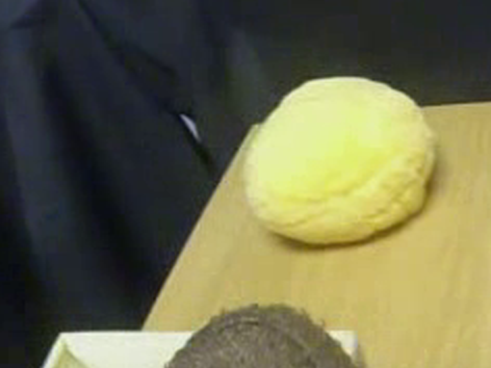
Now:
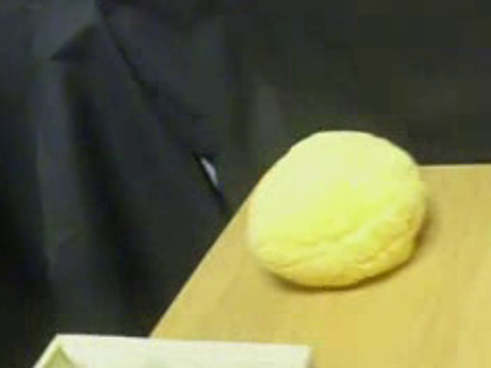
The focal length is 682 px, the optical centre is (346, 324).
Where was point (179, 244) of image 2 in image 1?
[168, 207]
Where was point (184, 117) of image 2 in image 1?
[158, 75]
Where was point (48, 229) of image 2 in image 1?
[29, 203]
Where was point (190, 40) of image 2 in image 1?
out of view
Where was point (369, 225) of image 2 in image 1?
[378, 176]
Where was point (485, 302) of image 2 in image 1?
out of view
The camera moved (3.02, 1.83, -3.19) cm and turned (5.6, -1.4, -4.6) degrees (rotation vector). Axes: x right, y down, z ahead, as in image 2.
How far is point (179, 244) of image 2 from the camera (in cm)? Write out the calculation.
In image 1: (168, 207)
Lens distortion: too large to triangulate
Estimated depth ≈ 118.7 cm
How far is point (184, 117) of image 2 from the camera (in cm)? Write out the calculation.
In image 1: (158, 75)
Lens distortion: too large to triangulate
Estimated depth ≈ 105.5 cm
